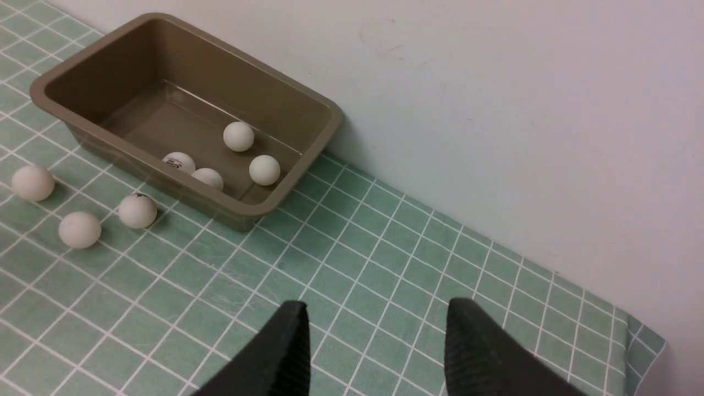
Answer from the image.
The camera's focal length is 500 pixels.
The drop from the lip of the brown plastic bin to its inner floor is 3.7 inches.
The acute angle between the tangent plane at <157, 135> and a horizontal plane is 1°.
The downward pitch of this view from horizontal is 49°.
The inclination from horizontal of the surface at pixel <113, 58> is 80°.
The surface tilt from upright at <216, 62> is 6°.
